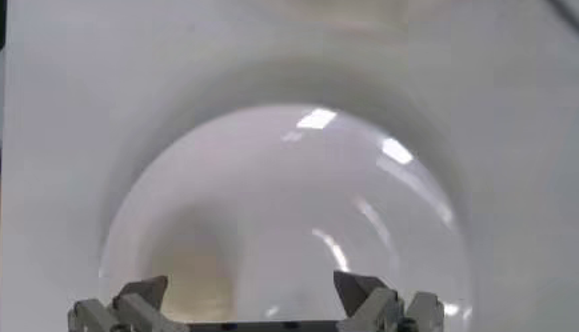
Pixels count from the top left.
In camera coordinates, the plate at column 284, row 203 has a depth of 390 mm.
In this image, the depth of the spot at pixel column 178, row 76 is roughly 386 mm.
Judging by eye, the spot at pixel column 407, row 272 is 403 mm from the camera.
Comparing the spot at pixel column 100, row 196 and the spot at pixel column 536, row 303, the smaller distance from the camera belongs to the spot at pixel column 100, row 196.
The distance between the camera and the spot at pixel column 379, row 164 comes out to 395 mm.
The image puts the spot at pixel column 224, row 72 at a depth of 393 mm.
